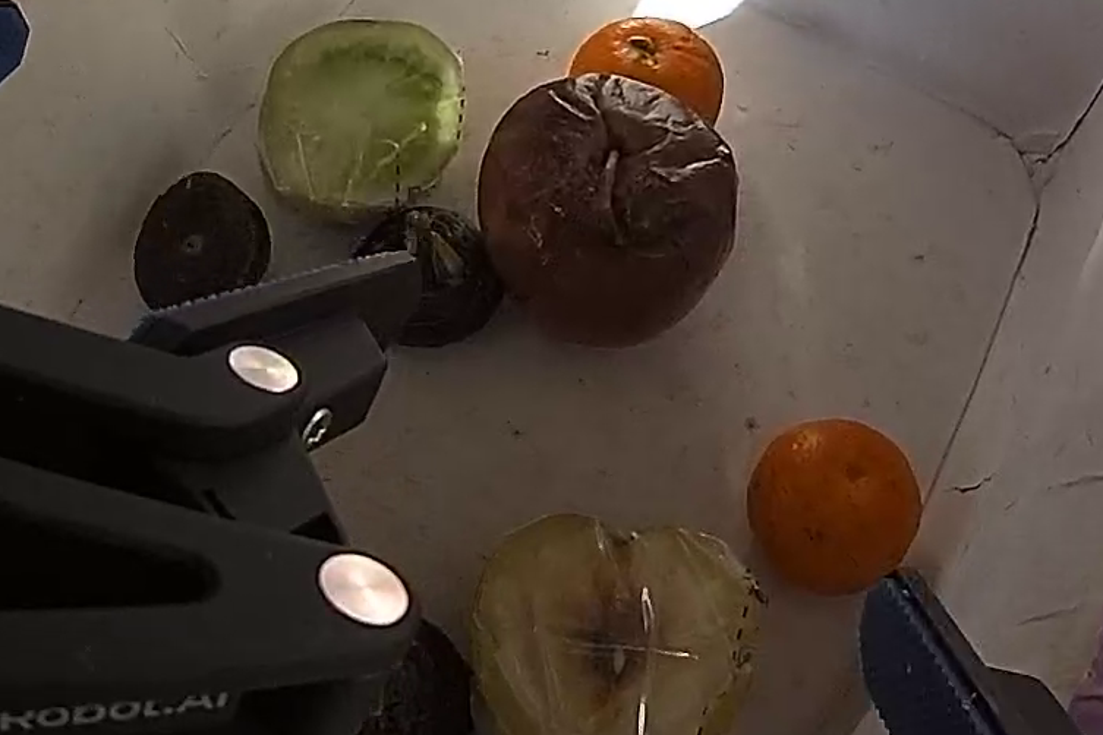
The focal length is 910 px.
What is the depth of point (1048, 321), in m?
0.211
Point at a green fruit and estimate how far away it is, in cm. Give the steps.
Location: (361, 112)
Opposite edges: (260, 119), (462, 119)
Span in pixels = 462 - 260 = 202 px
True span ≈ 5.7 cm
Distance from the camera = focal length × true span / span in pixels = 910 × 5.7 / 202 = 25.7 cm
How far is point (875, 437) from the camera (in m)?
0.202
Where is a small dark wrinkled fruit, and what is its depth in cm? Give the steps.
Location: (459, 303)
Opposite edges: (398, 210), (467, 336)
Span in pixels = √((467 - 398)² + (336 - 210)²) = 144 px
True span ≈ 3.8 cm
Distance from the camera = focal length × true span / span in pixels = 910 × 3.8 / 144 = 24.0 cm
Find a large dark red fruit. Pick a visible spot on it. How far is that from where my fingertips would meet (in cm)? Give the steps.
Where the fingertips would meet: at (548, 596), depth ≈ 12.9 cm
Large dark red fruit: at (605, 191), depth ≈ 20.0 cm
Forward = object depth - fingertip depth = 20.0 - 12.9 = 7.1 cm
Right of the fingertips ≈ 1.3 cm
Down from the fingertips ≈ -7.1 cm
Total distance = √(forward² + right² + down²) = √(7.1² + 1.3² + (-7.1)²) = 10.1 cm
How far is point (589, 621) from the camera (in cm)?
17.5
